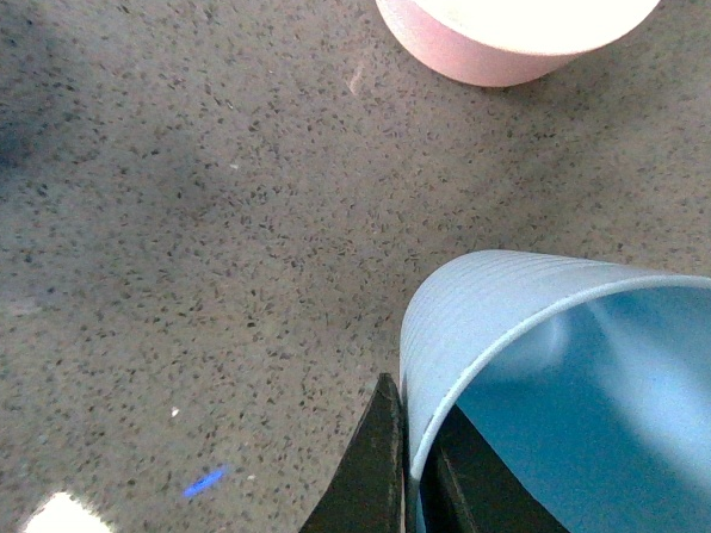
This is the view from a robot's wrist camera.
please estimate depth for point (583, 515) Around 5 inches
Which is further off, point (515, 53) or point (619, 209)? Point (619, 209)
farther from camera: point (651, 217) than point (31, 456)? Yes
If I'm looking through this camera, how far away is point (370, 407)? Around 3 inches
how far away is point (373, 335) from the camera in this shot Around 7 inches
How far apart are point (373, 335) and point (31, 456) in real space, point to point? Around 5 inches
